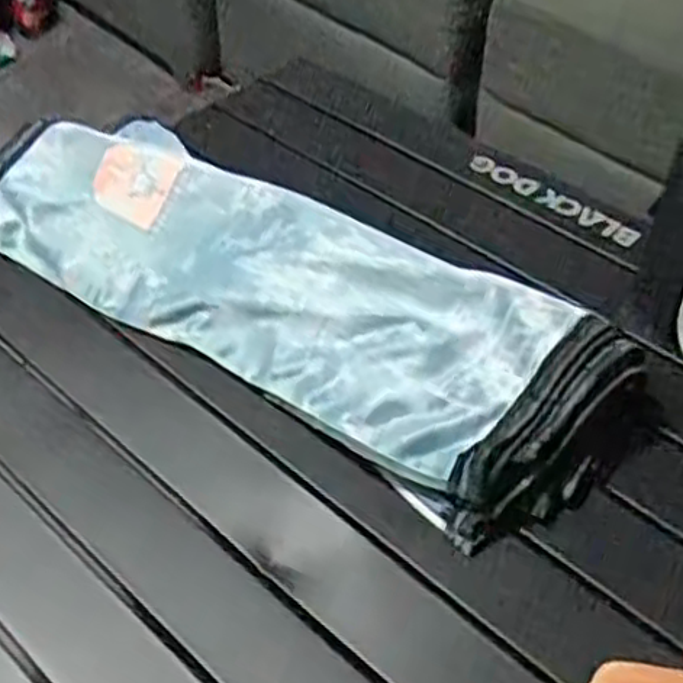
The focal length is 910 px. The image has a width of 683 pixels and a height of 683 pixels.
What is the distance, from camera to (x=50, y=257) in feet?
2.121

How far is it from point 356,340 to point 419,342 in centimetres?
4.0

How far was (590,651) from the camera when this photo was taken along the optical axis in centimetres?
44.8

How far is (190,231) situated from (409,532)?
281 mm

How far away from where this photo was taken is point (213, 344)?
22.97 inches

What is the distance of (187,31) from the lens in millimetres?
1583

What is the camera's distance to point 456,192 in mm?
722

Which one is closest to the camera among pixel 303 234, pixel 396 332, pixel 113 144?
pixel 396 332

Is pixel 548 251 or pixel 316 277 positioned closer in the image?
pixel 316 277

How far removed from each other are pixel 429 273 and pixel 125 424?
21.7cm

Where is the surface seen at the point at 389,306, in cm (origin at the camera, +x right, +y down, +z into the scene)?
(3.0, -2.2, 57.5)

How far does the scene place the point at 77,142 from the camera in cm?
69.3

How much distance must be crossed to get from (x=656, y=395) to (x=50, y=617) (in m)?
0.365

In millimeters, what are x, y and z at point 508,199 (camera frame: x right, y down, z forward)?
(129, -109, 715)

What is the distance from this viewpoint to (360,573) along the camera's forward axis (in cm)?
47.7

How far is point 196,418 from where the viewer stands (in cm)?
55.7

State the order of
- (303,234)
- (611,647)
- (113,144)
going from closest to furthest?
(611,647)
(303,234)
(113,144)

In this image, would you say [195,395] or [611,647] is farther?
[195,395]

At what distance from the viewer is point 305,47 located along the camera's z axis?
1473 millimetres

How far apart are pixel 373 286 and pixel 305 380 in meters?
0.083

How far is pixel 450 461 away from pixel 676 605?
0.462 ft

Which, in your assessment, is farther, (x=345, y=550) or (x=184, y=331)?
(x=184, y=331)

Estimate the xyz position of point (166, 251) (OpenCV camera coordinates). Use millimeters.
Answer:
(-124, -63, 641)
